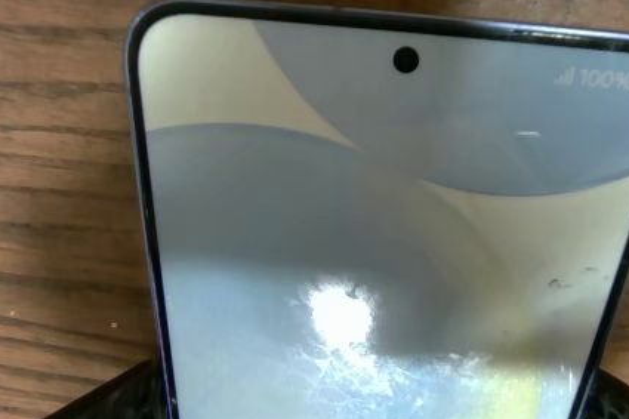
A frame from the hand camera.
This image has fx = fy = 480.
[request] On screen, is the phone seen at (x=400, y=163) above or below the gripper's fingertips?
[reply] Above.
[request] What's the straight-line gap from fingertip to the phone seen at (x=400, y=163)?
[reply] 0.048m.
